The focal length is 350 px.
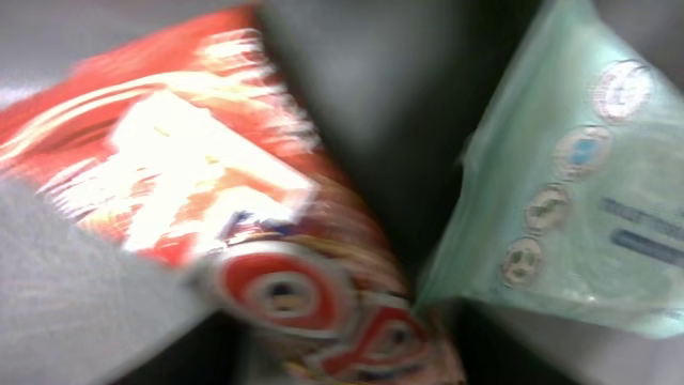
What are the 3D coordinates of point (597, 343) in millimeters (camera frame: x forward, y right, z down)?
(148, 109, 65)

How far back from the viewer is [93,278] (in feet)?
0.279

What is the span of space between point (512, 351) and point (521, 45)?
78mm

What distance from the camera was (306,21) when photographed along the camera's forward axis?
7.7 cm

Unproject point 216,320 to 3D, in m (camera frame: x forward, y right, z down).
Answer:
(0.077, -0.029, 0.028)

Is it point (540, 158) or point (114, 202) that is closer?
point (114, 202)

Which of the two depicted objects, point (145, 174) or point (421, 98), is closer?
point (145, 174)

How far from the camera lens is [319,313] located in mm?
76

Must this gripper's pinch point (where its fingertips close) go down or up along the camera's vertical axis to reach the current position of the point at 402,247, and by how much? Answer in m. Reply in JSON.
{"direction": "up", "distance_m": 0.018}

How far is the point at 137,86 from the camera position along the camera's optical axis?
69 mm

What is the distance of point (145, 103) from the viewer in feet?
0.228

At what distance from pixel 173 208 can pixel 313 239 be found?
0.095ft

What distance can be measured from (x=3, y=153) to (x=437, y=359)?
0.108 meters

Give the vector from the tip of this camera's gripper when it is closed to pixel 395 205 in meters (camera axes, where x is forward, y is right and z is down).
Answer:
(0.003, 0.015, -0.030)

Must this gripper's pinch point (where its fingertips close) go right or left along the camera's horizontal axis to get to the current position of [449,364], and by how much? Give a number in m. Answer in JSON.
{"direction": "right", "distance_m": 0.027}

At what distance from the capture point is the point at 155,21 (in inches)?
2.74

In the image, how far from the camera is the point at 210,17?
0.233 feet

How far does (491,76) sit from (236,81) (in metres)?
0.067

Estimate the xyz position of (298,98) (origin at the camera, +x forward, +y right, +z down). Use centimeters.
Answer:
(8.3, -1.1, -2.2)

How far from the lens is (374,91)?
88mm

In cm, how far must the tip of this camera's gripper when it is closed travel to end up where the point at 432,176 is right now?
4.6

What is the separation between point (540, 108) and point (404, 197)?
4.7 cm

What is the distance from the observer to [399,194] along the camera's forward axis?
3.83 inches

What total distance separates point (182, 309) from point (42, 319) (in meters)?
0.032
